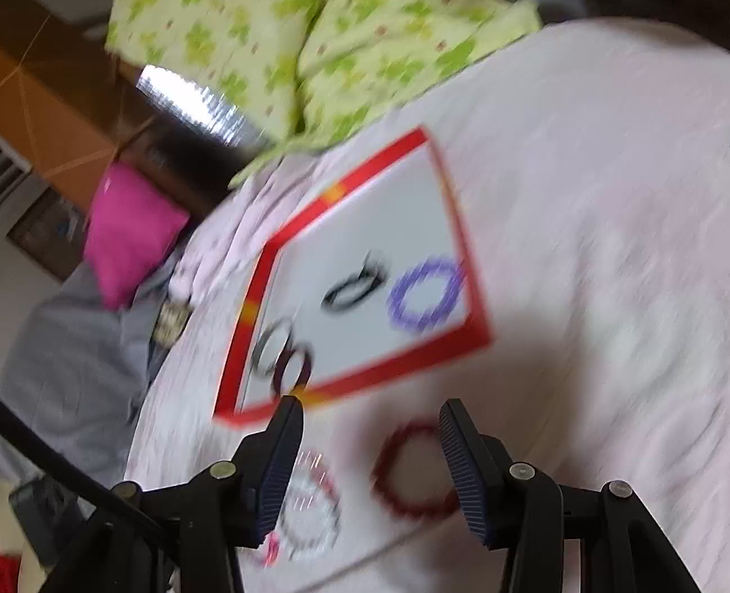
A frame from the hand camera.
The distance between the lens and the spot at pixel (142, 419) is 23.9 inches.
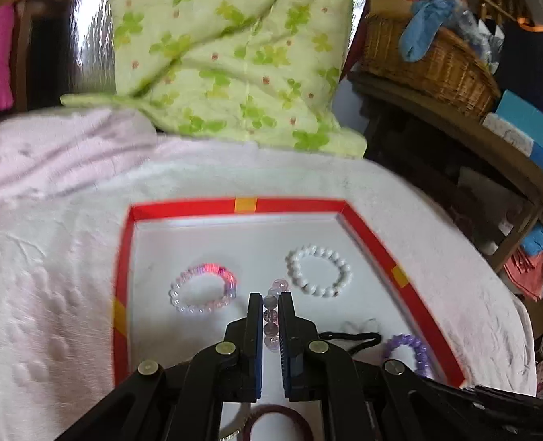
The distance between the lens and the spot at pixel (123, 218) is 9.9 inches.
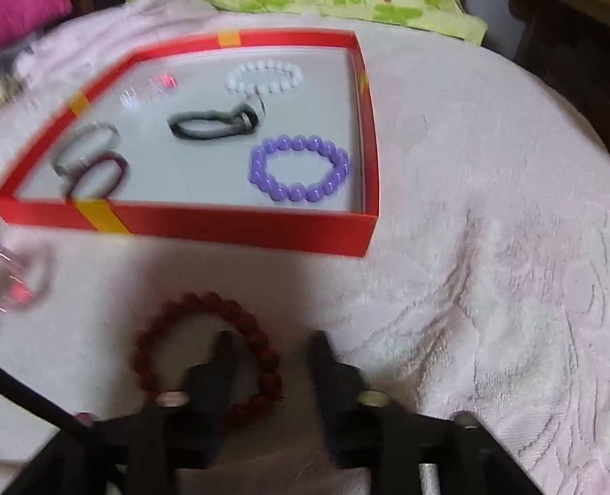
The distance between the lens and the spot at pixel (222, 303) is 5.1 inches.
